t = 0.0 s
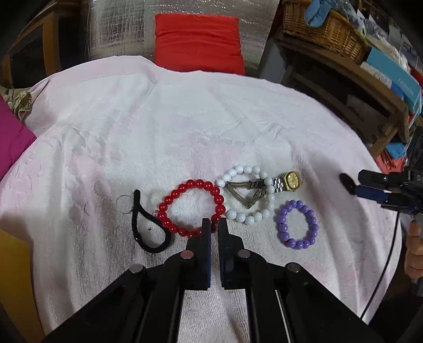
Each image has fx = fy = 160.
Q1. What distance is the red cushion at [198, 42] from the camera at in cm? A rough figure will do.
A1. around 49cm

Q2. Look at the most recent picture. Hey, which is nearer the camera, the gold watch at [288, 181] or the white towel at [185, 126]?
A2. the gold watch

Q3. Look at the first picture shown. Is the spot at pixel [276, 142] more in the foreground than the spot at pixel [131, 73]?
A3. yes

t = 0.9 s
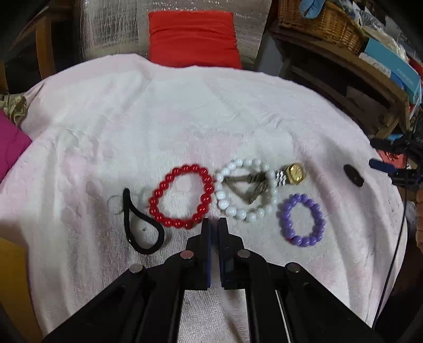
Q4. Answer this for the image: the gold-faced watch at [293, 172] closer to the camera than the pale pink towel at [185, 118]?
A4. yes

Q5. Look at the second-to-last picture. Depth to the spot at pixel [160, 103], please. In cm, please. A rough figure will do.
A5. around 27cm

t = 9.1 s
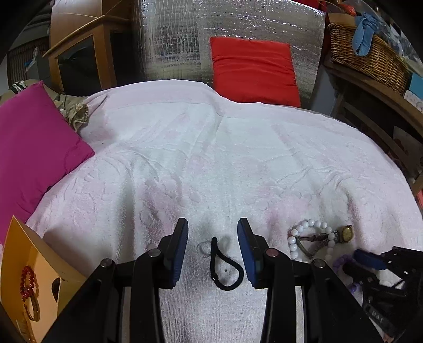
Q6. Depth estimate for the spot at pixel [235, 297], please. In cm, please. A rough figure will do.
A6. around 13cm

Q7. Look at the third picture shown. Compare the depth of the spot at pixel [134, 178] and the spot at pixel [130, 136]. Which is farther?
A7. the spot at pixel [130, 136]

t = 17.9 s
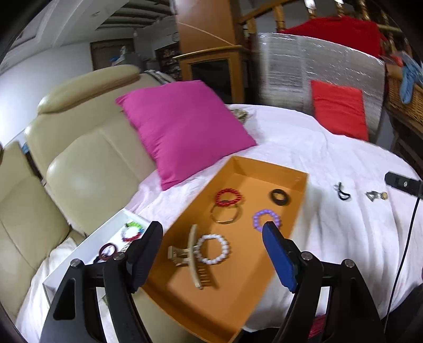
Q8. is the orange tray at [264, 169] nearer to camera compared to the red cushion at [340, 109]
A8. yes

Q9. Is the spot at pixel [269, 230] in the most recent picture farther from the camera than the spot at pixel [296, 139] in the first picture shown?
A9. no

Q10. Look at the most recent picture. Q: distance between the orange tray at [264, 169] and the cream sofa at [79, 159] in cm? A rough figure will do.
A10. around 50cm

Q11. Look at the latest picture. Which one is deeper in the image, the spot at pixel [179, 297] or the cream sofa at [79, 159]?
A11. the cream sofa at [79, 159]

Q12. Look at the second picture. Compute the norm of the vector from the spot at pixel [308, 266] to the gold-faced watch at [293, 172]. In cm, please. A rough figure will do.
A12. around 10cm

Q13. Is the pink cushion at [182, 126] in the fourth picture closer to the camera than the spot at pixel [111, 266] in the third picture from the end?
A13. no

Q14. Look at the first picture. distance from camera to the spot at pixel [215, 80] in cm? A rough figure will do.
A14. around 40cm

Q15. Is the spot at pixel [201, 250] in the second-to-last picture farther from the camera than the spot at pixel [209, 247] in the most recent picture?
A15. no

